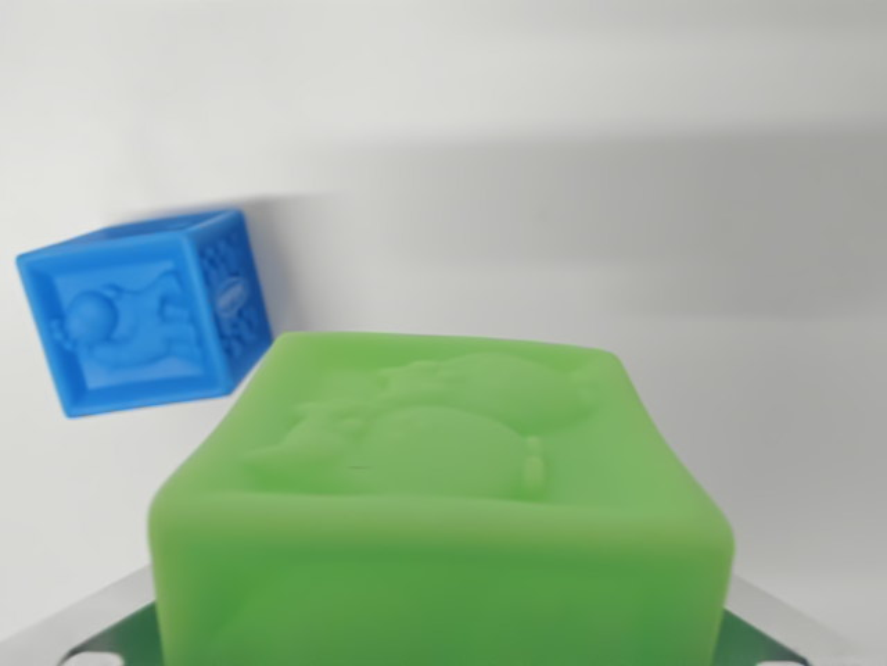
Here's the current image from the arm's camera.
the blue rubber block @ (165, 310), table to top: 5 centimetres.
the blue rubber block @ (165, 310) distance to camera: 22 centimetres.
